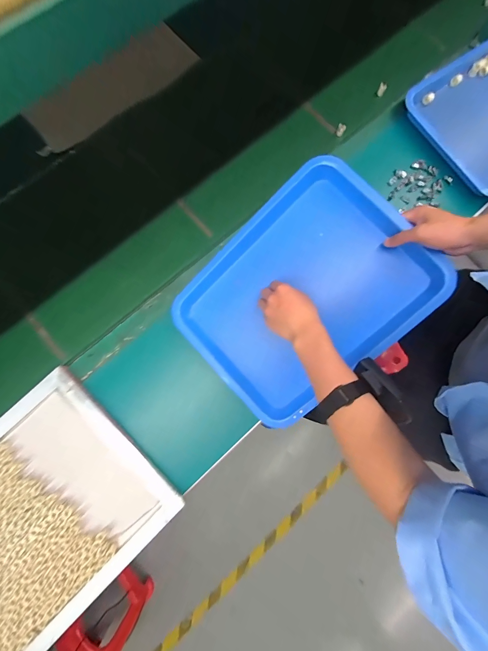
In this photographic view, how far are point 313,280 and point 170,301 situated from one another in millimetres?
306

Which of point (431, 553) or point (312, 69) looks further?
point (312, 69)

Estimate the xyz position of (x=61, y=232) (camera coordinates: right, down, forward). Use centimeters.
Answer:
(-47.4, -24.2, 71.0)

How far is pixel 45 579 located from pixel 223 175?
916 millimetres

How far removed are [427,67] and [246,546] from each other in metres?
2.337

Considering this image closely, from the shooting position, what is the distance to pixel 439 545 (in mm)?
230

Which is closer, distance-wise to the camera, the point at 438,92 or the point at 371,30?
the point at 438,92

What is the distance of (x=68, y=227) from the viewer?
714 millimetres

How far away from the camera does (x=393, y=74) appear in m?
0.776

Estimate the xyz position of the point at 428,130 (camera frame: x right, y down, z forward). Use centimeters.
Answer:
(46.2, -48.5, 68.2)

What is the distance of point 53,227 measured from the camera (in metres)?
0.699

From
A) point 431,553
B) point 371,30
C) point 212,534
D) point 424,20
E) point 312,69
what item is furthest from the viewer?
point 212,534

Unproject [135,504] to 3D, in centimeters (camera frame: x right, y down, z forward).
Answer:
(-20.8, 34.2, 52.4)

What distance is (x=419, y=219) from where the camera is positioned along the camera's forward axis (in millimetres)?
445

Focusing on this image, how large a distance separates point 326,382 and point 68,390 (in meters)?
0.492

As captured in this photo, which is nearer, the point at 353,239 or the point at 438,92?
the point at 353,239

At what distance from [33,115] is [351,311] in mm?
811

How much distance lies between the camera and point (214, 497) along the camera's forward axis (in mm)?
1763

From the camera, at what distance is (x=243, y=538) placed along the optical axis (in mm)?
1715

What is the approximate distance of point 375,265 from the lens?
519 mm

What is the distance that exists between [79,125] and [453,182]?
35.55 inches

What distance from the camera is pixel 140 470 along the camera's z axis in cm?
53.0

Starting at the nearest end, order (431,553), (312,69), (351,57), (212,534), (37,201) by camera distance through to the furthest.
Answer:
(431,553) < (37,201) < (351,57) < (312,69) < (212,534)
